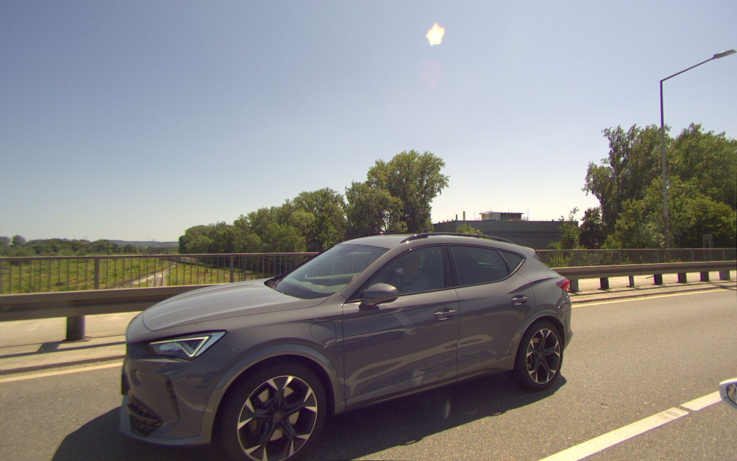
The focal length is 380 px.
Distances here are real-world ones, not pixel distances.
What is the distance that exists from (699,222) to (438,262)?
70430 mm

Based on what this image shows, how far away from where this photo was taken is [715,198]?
6141 centimetres

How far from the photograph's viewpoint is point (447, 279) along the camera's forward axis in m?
3.81

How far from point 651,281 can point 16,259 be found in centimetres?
1591

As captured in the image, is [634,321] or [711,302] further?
[711,302]

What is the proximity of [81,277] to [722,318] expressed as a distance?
12.0 metres

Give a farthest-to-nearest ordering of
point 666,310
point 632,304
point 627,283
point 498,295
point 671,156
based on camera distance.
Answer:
point 671,156, point 627,283, point 632,304, point 666,310, point 498,295

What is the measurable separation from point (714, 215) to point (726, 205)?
40.3ft

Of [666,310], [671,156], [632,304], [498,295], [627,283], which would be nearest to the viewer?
[498,295]

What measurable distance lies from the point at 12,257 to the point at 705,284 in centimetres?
1727

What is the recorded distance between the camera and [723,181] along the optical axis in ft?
210

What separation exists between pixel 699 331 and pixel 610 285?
5.08m

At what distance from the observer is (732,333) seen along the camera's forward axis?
6.11 metres

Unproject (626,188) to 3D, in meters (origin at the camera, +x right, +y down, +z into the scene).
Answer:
(51.48, -8.66, 76.28)

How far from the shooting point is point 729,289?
35.1 feet

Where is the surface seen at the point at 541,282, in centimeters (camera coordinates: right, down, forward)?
(174, 49, 387)

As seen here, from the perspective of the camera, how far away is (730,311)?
775cm

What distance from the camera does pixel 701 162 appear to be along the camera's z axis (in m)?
75.2

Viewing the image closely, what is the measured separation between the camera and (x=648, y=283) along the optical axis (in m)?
11.3

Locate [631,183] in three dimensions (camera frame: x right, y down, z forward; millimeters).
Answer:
(51645, -9443, 75102)

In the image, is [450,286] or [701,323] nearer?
[450,286]

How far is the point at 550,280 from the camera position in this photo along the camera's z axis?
13.1 ft

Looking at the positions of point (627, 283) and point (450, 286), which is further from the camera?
point (627, 283)
